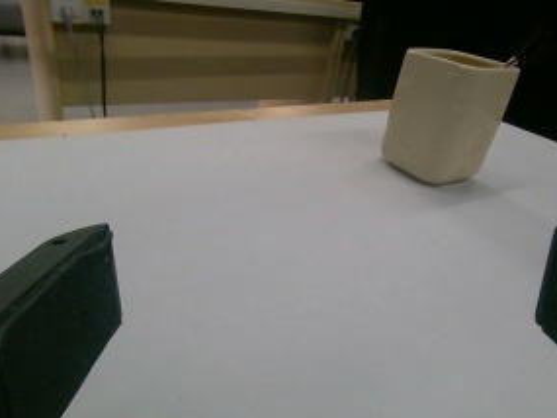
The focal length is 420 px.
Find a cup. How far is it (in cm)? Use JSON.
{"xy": [454, 88], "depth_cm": 34.7}
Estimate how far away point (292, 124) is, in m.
0.49
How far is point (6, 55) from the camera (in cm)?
311.2
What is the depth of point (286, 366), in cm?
19.7
